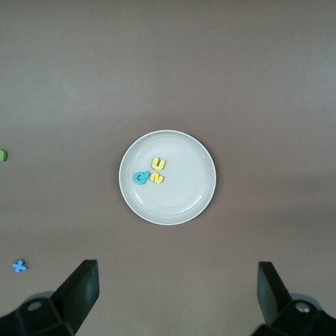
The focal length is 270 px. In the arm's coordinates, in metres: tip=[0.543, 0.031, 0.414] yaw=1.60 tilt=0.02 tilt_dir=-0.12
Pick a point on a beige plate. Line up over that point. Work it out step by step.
Beige plate: at (183, 207)
Where the gripper would land: (191, 171)
Error right in the picture ≈ -0.019 m
Error up in the picture ≈ -0.078 m
Picture right, in the arm's axes = (cos(yaw), sin(yaw)) = (cos(1.60), sin(1.60)) = (-0.029, 1.000)
Picture up, in the arm's axes = (-sin(yaw), cos(yaw)) = (-1.000, -0.029)
Move = error right * picture right + error up * picture up = -0.019 * (-0.029, 1.000) + (-0.078) * (-1.000, -0.029) = (0.079, -0.017) m
Target = tip + move = (0.543, 0.031) + (0.079, -0.017) = (0.622, 0.014) m
Distance to move = sqrt(0.079^2 + (-0.017)^2) = 0.081 m
Lined up before moving (within 0.02 m)? 0.081 >= 0.02, so no
